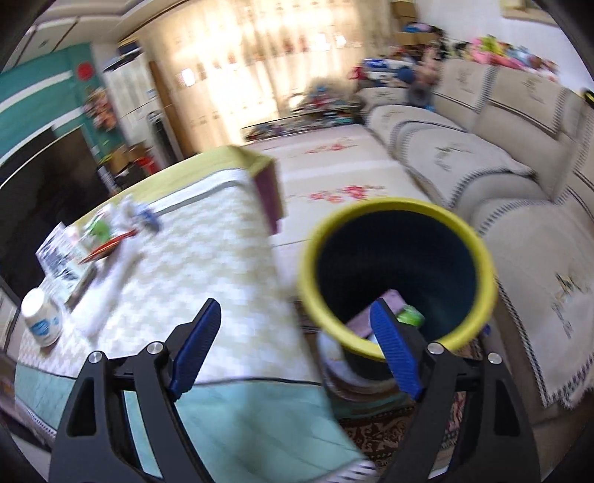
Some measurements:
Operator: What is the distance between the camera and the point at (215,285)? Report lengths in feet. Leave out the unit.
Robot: 0.7
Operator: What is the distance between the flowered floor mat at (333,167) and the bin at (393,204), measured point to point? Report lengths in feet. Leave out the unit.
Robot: 4.1
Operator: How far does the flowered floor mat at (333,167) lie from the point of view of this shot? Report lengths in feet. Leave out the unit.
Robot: 4.8
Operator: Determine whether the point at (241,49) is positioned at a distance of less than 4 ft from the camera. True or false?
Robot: false
